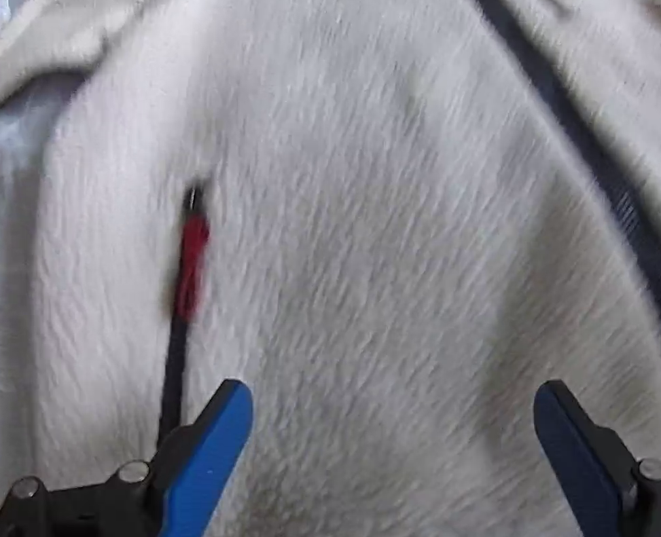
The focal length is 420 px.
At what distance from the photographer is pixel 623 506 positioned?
0.055 metres

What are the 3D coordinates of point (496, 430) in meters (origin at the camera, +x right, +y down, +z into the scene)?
(0.058, 0.058, 0.133)

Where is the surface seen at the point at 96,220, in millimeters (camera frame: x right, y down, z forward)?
(-113, -23, 179)

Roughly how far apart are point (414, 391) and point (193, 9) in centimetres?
28.9

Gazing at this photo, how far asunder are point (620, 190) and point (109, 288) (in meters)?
0.246

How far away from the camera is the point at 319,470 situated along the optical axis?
135mm

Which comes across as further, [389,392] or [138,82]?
[138,82]

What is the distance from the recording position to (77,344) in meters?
0.154

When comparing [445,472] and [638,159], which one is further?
[638,159]

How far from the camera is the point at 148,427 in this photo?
0.464ft

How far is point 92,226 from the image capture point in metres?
0.178

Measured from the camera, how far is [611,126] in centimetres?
19.2

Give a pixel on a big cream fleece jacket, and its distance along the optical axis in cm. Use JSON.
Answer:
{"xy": [381, 227], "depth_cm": 17.0}

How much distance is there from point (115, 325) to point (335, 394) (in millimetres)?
95

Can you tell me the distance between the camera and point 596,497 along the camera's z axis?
6.3 cm

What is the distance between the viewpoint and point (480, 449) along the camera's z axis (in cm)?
13.1

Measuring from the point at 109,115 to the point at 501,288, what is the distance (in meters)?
0.226

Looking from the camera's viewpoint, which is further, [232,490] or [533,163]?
[533,163]
